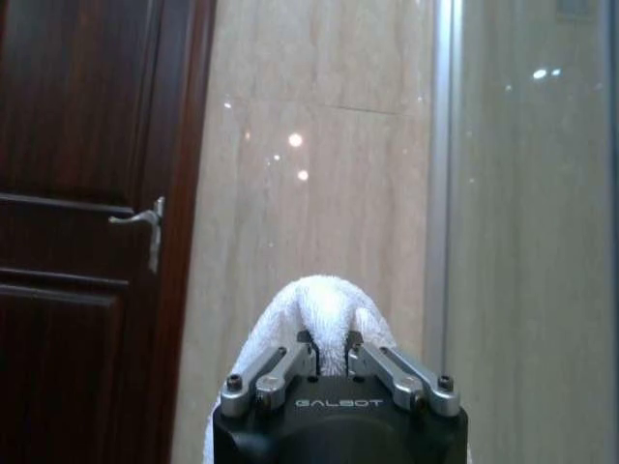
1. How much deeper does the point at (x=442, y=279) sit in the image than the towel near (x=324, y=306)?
Something like 0.43 m.
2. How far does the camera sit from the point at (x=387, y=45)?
It's roughly 0.73 m from the lens.
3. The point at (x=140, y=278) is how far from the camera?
Approximately 0.77 m.
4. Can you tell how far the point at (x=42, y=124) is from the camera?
Looks like 0.81 m.
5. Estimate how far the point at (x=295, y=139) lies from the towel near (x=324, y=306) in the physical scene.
They're about 0.54 m apart.
